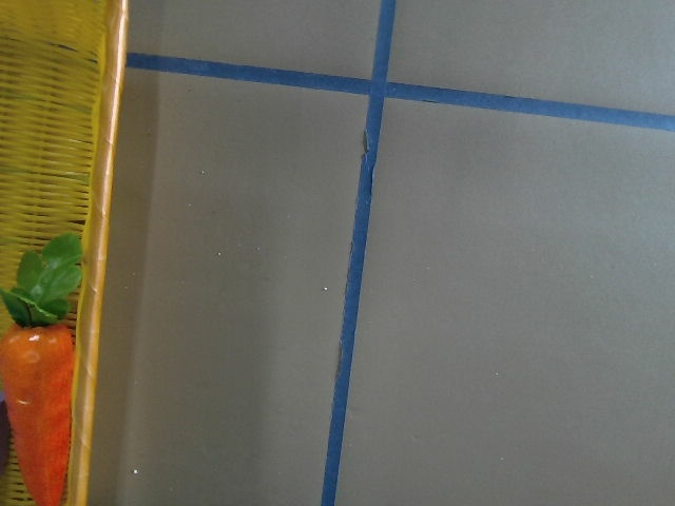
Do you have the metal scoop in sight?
Nope

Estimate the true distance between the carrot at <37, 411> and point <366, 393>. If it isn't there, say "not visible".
Roughly 8.5 inches.

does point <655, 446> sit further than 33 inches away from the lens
Nope

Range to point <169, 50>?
I'd estimate 12.9 inches.

